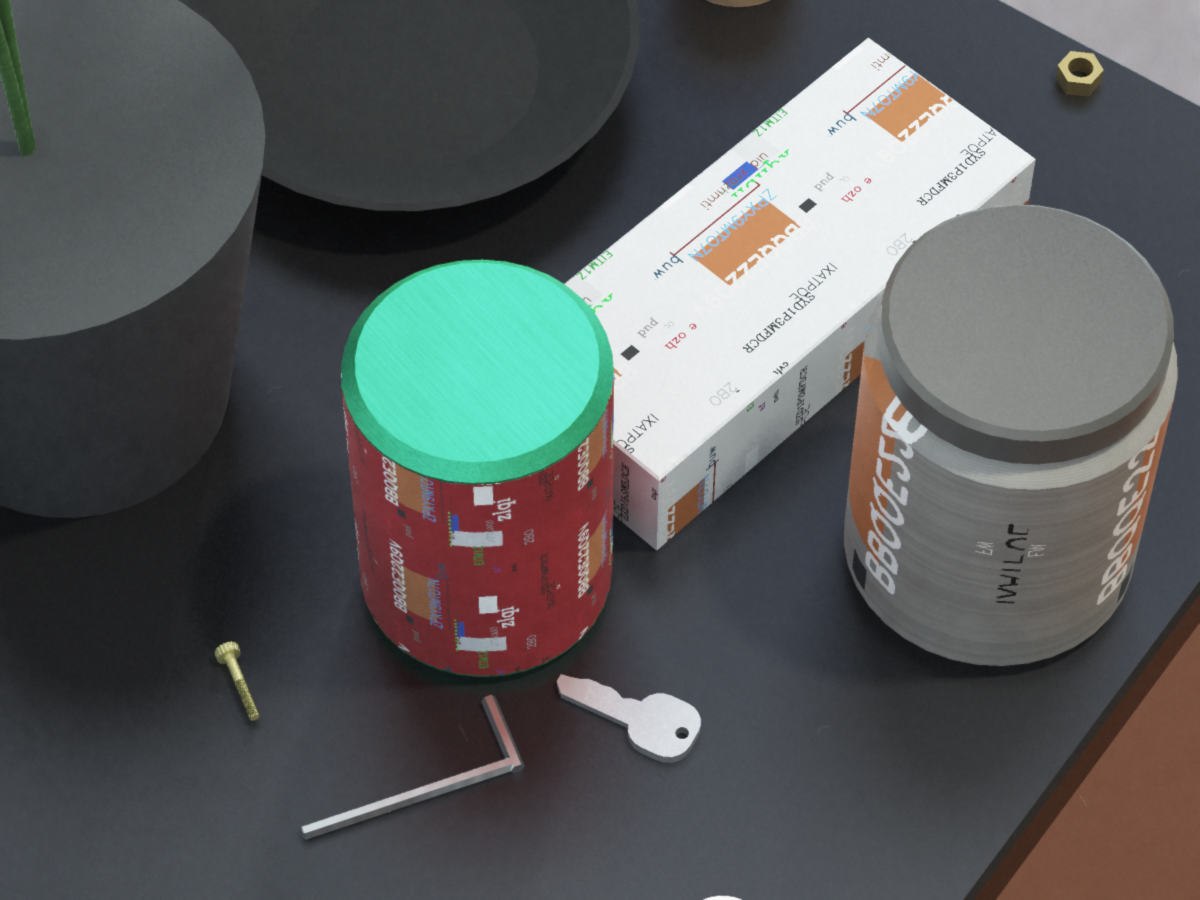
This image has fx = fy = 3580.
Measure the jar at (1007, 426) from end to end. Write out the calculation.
Actual span ≈ 13.7 cm
Edges: (961, 660), (1051, 208)
Span in the image = √((1051 - 961)² + (660 - 208)²) = 461 px
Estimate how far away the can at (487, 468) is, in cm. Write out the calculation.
Actual span ≈ 7.2 cm
Edges: (350, 468), (612, 468)
Span in the image = 612 - 350 = 262 px
Distance = focal length · actual span / span in the image = 3580 · 7.2 / 262 = 98.4 cm
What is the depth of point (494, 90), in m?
1.16
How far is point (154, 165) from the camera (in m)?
0.99
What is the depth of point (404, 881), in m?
1.00
